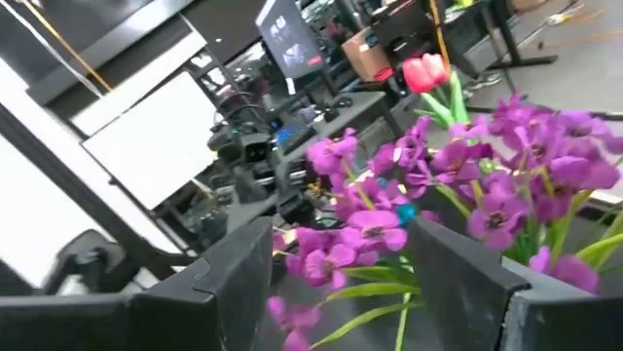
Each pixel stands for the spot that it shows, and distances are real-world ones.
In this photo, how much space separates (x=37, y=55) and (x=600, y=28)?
16.156 ft

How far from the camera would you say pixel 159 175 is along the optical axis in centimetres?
309.5

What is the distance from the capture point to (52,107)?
2995 mm

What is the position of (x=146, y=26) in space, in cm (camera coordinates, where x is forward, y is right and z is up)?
(301.9, -165.3, 143.2)

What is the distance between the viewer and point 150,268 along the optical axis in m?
0.747

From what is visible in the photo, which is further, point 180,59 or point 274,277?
point 180,59

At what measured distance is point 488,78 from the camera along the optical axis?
10.082ft

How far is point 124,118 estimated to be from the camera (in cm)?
292.3

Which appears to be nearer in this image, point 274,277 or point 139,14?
point 274,277

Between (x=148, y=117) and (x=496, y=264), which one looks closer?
(x=496, y=264)

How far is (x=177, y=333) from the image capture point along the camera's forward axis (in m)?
0.044

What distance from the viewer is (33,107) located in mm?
2888

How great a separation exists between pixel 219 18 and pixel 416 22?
203.6 centimetres

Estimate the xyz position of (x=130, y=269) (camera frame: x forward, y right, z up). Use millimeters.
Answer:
(3189, -1902, -960)

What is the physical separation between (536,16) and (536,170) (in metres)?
4.497

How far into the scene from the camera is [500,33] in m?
2.933

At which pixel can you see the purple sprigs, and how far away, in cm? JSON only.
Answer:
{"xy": [458, 161], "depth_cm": 20.1}

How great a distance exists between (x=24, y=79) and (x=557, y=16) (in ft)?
17.179
